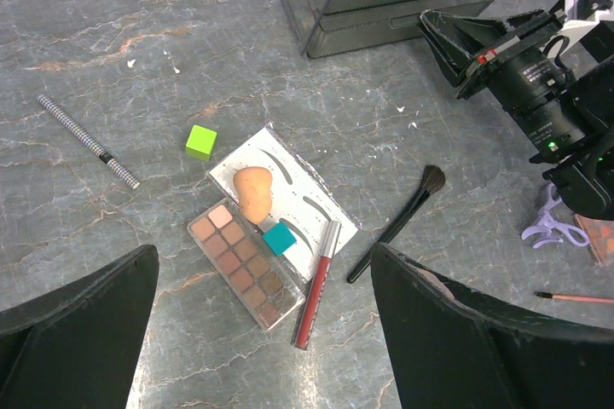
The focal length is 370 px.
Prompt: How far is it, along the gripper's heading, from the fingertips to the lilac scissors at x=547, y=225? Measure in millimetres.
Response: 174

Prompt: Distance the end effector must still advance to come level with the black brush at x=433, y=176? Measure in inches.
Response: 8.4

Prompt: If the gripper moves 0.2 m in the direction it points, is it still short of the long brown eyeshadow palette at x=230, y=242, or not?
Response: no

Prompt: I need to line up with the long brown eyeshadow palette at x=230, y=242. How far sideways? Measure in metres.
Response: left: 0.034

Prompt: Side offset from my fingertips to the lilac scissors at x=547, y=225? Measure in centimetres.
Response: right: 33.6

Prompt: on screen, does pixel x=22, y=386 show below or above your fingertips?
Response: below

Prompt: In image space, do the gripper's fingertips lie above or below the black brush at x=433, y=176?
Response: below

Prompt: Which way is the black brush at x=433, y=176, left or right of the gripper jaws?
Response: right

